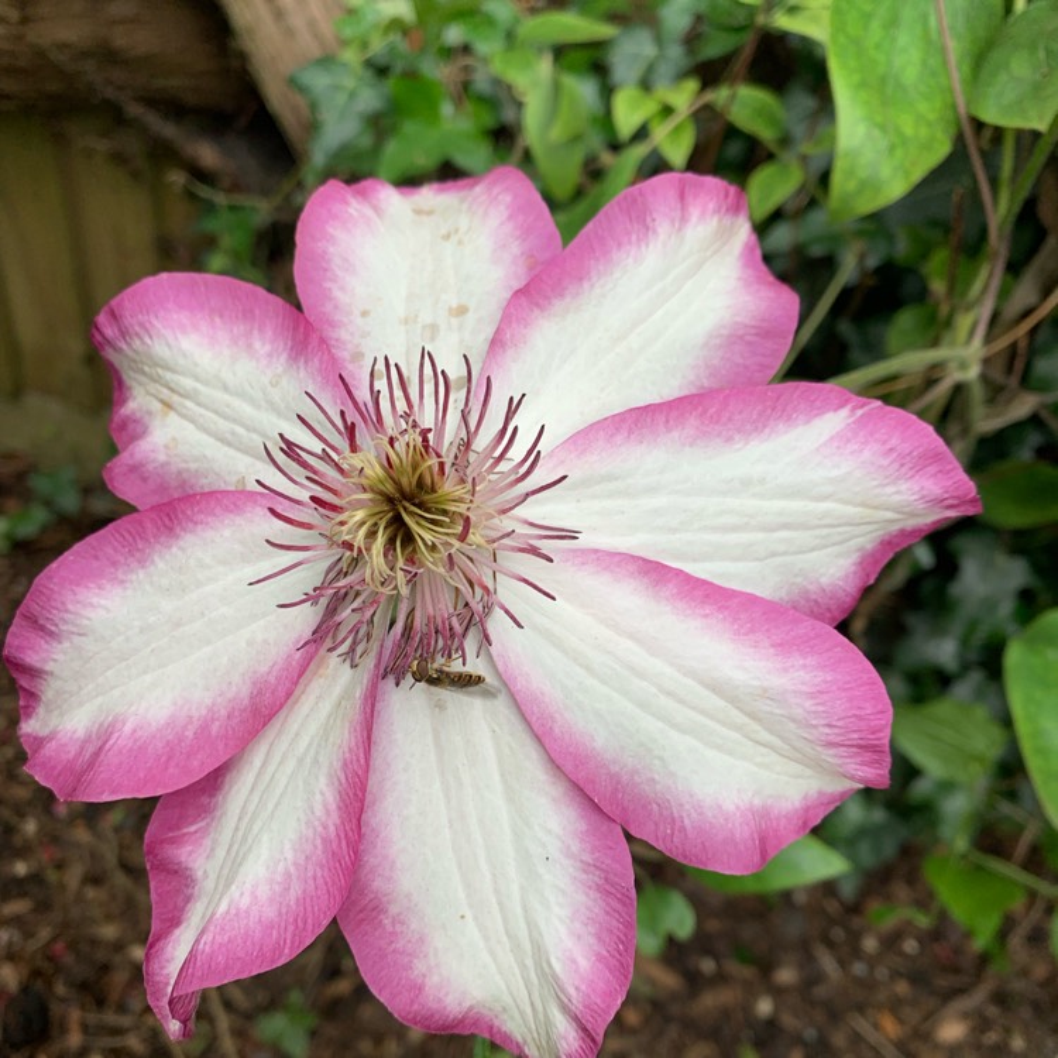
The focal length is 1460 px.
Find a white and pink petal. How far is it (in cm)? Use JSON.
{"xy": [761, 488], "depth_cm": 20.3}
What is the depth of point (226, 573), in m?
0.206
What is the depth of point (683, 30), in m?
0.282
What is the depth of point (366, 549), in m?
0.207
